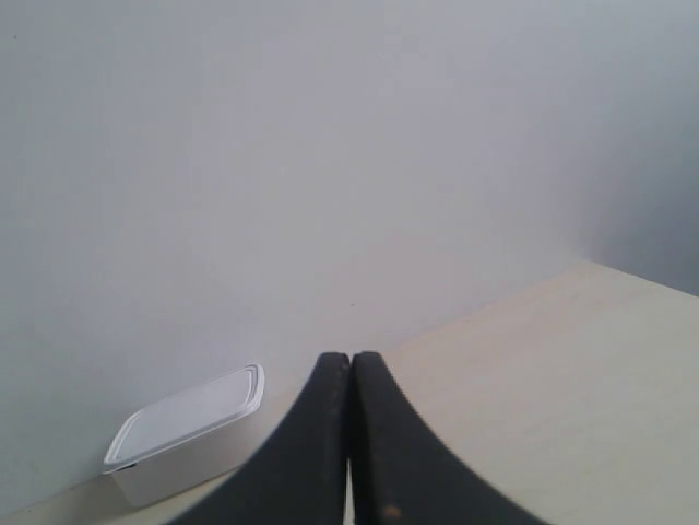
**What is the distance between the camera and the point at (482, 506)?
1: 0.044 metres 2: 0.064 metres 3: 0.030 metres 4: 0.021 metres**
2

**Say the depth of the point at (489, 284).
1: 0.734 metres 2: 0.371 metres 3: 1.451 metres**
1

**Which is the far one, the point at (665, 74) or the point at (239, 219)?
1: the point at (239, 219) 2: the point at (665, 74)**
2

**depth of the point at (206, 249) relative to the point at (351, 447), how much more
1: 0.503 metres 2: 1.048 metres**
1

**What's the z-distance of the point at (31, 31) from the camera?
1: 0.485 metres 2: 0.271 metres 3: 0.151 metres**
1

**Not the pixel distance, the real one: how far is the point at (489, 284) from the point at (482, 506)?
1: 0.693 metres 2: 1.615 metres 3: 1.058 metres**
1

